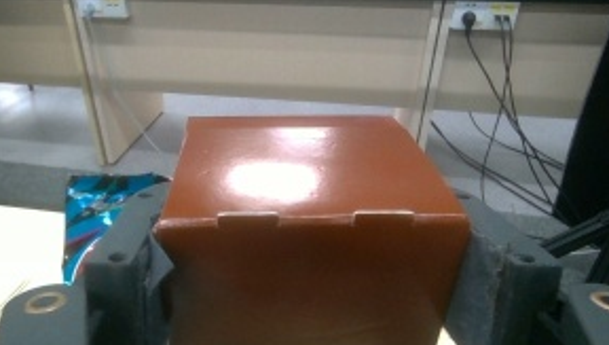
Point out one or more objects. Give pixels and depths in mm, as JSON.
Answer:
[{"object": "long beige desk", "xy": [263, 28], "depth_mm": 1453}]

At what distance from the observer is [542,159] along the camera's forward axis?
1897 millimetres

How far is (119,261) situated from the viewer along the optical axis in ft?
0.23

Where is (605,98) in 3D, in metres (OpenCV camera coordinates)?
(0.678, -0.167, 1.119)

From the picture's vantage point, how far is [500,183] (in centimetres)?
179.2

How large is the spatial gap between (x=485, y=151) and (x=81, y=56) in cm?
161.4

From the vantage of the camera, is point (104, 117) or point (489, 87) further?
point (104, 117)

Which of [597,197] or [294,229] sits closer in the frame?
[294,229]

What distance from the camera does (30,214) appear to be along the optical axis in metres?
0.49

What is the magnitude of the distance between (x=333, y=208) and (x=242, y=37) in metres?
1.47

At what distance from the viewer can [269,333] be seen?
0.09 meters

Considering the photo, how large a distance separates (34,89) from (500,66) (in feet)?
7.40

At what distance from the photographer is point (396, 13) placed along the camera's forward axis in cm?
141.6

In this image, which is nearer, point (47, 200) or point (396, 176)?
point (396, 176)

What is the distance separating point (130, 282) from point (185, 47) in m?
1.54

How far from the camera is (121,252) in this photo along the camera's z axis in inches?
2.77

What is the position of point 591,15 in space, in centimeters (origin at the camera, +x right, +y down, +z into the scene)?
(77.7, -42.7, 134.9)

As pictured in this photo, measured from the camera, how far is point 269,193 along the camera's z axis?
3.22 inches
